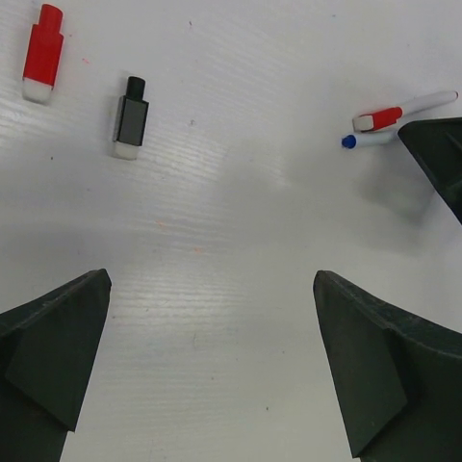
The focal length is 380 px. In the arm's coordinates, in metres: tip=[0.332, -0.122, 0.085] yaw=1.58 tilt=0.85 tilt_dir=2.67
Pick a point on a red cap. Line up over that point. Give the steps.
Red cap: pixel (46, 38)
Where the gripper would land: (154, 246)
Offset right in the picture ≈ -0.050 m
Offset up in the picture ≈ 0.100 m
Picture right, in the arm's axes = (cos(yaw), sin(yaw)) = (cos(1.58), sin(1.58)) = (-0.009, 1.000)
Picture up, in the arm's axes = (-sin(yaw), cos(yaw)) = (-1.000, -0.009)
Move = offset right × picture right + offset up × picture up = -0.050 × (-0.009, 1.000) + 0.100 × (-1.000, -0.009) = (-0.100, -0.051) m
New position = tip + move = (0.332, -0.122) + (-0.100, -0.051) = (0.232, -0.173) m
Distance to move = √((-0.100)² + (-0.051)²) = 0.112 m
Lined up to begin with (within 0.02 m)? 0.112 ≥ 0.02, so no
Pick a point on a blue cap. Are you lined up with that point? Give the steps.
Blue cap: pixel (348, 141)
Where the gripper would land: (154, 246)
Offset right in the picture ≈ 0.140 m
Offset up in the picture ≈ 0.062 m
Picture right, in the arm's axes = (cos(yaw), sin(yaw)) = (cos(1.58), sin(1.58)) = (-0.009, 1.000)
Picture up, in the arm's axes = (-sin(yaw), cos(yaw)) = (-1.000, -0.009)
Move = offset right × picture right + offset up × picture up = 0.140 × (-0.009, 1.000) + 0.062 × (-1.000, -0.009) = (-0.063, 0.139) m
New position = tip + move = (0.332, -0.122) + (-0.063, 0.139) = (0.269, 0.017) m
Distance to move = √((-0.063)² + 0.139²) = 0.153 m
Lined up (within 0.02 m)? 0.153 ≥ 0.02, so no
